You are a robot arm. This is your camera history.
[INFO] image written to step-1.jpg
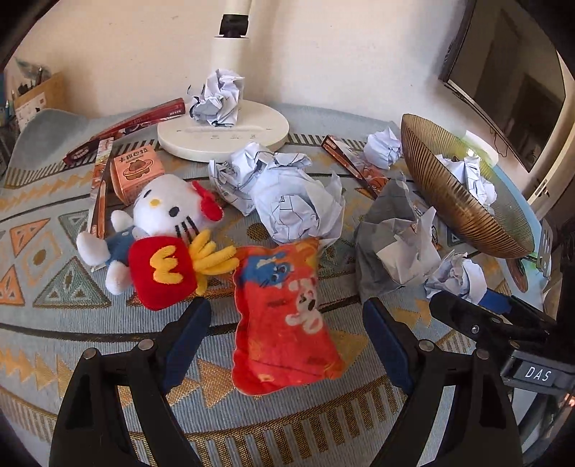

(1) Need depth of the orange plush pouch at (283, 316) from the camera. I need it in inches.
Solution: 3.9
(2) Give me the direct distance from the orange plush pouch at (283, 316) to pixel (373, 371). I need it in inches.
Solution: 3.0
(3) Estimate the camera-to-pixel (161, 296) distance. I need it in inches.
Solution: 3.7
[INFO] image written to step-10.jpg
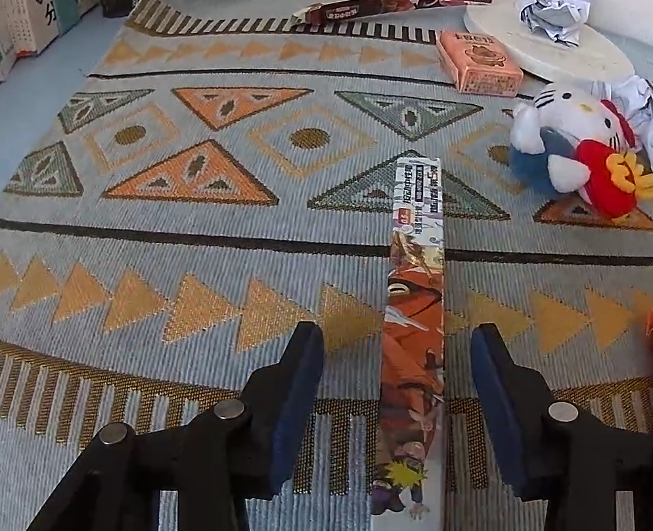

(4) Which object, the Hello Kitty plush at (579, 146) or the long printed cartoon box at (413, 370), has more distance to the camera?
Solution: Hello Kitty plush
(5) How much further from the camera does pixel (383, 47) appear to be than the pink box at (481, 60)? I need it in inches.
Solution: 1.7
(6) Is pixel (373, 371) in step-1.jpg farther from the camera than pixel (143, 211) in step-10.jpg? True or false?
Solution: False
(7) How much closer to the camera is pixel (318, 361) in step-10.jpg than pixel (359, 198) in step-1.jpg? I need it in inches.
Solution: 3.8
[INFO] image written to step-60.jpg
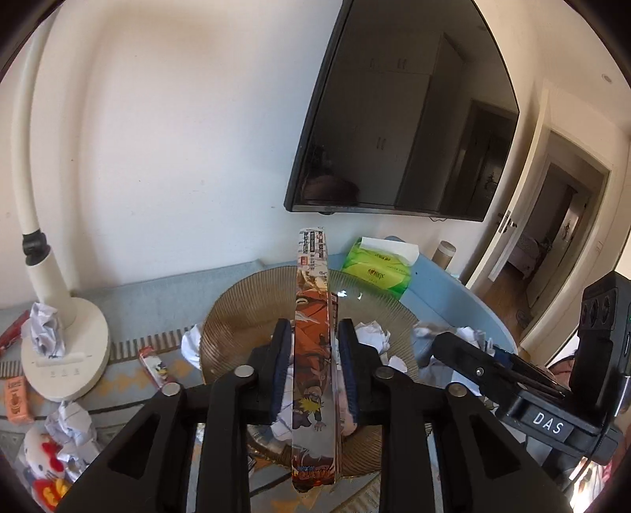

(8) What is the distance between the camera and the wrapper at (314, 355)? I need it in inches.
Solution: 4.1
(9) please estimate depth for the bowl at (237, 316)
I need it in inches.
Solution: 10.6
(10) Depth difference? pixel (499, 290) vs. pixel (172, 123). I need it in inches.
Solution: 92.9
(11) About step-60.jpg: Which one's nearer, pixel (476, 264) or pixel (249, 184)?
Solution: pixel (249, 184)
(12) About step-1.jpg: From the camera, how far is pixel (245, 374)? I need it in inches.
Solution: 3.6
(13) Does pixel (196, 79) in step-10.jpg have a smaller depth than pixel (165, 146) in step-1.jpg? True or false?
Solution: False
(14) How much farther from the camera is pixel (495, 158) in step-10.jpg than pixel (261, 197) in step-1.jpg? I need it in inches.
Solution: 1.9
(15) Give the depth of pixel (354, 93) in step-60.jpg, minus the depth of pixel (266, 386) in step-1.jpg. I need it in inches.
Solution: 5.2
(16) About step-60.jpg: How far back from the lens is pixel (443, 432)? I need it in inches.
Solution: 2.1
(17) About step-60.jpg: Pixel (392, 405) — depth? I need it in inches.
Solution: 2.4
